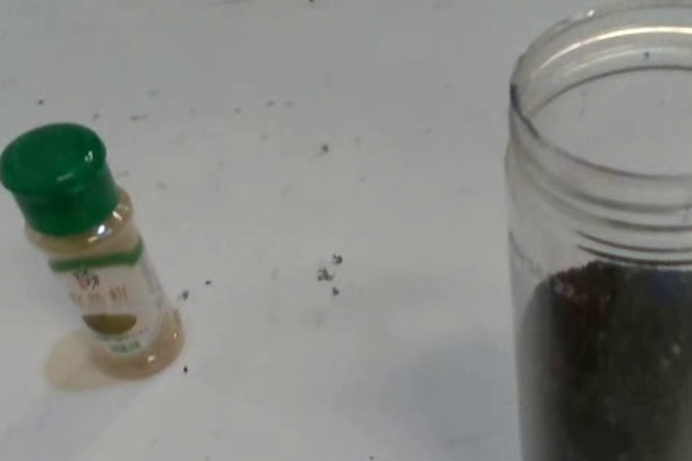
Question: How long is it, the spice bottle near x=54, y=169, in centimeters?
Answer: Approximately 10.6 centimeters

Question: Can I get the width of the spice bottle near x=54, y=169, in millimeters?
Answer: Approximately 33 millimeters

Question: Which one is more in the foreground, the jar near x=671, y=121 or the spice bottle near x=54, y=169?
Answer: The jar

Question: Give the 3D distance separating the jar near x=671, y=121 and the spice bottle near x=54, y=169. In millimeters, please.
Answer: Approximately 214 millimeters

